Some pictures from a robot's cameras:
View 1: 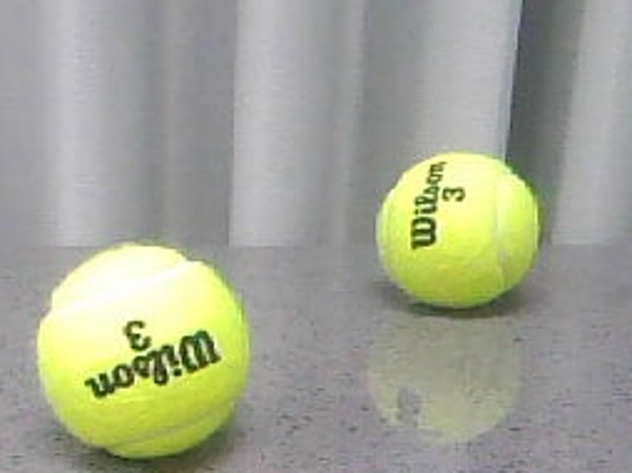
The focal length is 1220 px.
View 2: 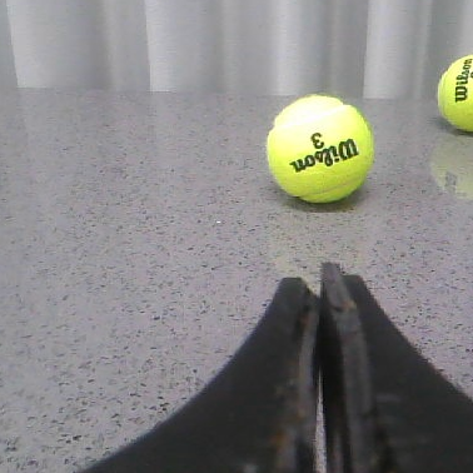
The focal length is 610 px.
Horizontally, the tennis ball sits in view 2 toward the right.
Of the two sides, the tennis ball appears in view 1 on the left.
